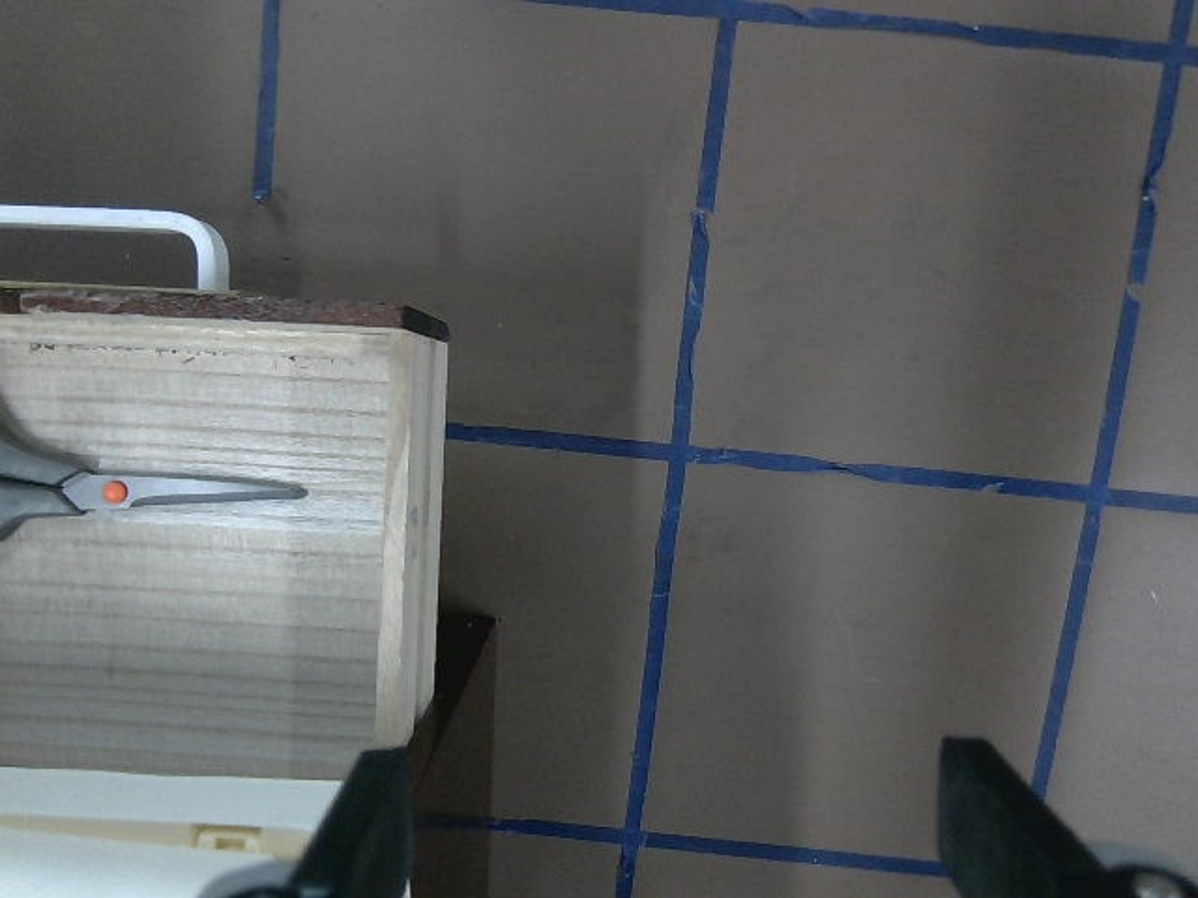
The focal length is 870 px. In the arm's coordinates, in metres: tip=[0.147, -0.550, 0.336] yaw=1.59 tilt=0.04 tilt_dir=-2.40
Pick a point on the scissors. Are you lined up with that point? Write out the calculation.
Scissors: at (40, 485)
Going straight down, the gripper lands at: (640, 500)
Error right in the image ≈ -0.264 m
Error up in the image ≈ 0.030 m
Image right, in the arm's axes = (cos(yaw), sin(yaw)) = (cos(1.59), sin(1.59)) = (-0.019, 1.000)
Image up, in the arm's axes = (-sin(yaw), cos(yaw)) = (-1.000, -0.019)
Move = error right × image right + error up × image up = -0.264 × (-0.019, 1.000) + 0.030 × (-1.000, -0.019) = (-0.025, -0.265) m
Target = tip + move = (0.147, -0.550) + (-0.025, -0.265) = (0.122, -0.815) m
Length of the move = √((-0.025)² + (-0.265)²) = 0.266 m
Lined up (within 0.02 m)? 0.266 ≥ 0.02, so no
